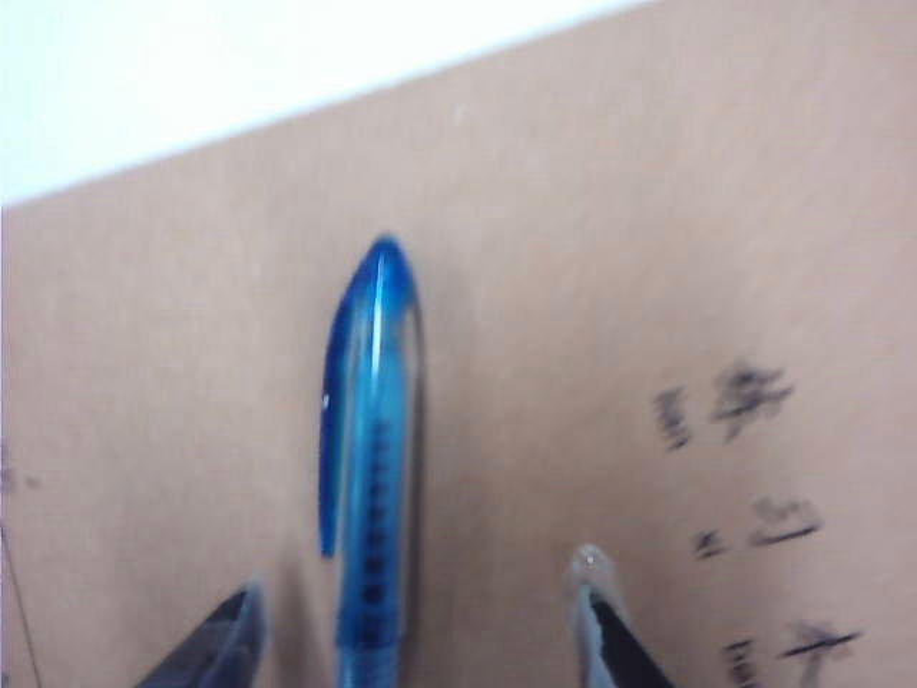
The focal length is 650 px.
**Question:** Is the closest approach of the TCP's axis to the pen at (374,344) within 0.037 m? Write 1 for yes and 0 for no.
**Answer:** 1

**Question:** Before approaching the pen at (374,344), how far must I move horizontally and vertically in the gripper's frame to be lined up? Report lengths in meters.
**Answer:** left by 0.008; up by 0.022

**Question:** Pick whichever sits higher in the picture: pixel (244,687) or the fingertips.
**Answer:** the fingertips

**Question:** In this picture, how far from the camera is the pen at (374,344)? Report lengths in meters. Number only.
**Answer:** 0.113

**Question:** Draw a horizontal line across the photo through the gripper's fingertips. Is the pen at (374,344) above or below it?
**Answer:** above

